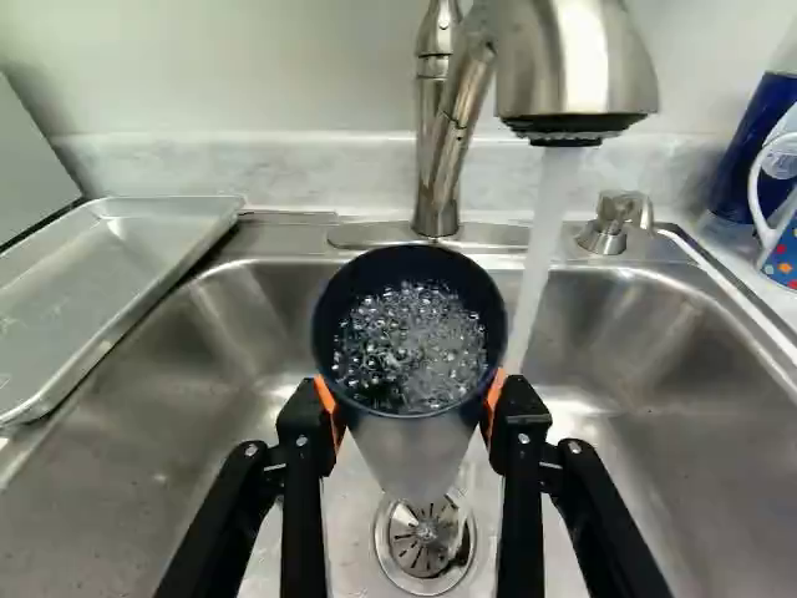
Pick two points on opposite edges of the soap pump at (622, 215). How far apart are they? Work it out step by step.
Physical size ≈ 7.0 cm
Edges: (601, 254), (636, 191)
Size in pixels = √((636 - 601)² + (254 - 191)²) = 72 px
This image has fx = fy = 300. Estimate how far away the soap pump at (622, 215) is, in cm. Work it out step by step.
Depth = focal length · physical size / size in pixels = 300 · 7.0 / 72 = 29.2 cm
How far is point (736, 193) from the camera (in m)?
0.310
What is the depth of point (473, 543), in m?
0.320
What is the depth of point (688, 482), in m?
0.275
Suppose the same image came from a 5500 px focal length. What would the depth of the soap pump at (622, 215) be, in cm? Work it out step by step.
Depth = focal length · physical size / size in pixels = 5500 · 7.0 / 72 = 534.7 cm
